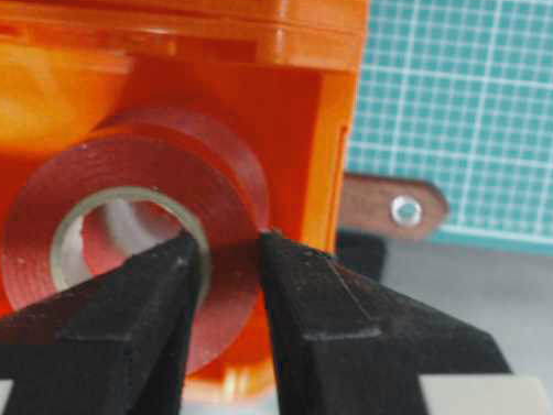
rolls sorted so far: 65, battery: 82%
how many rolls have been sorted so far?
65 rolls
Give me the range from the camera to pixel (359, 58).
20.7 cm, roughly.
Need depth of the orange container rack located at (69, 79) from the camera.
Maybe 24.0 cm.
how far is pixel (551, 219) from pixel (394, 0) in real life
roughly 17.5 cm
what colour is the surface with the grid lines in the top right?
teal with pale lines
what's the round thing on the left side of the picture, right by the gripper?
a roll of tape
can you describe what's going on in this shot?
a dark two-fingered gripper is at a reddish roll of tape, over an orange plastic container. to the right there's a teal gridded mat and a brown strip with a metal ring in its end, lying on a grey surface. the picture is a bit blurry.
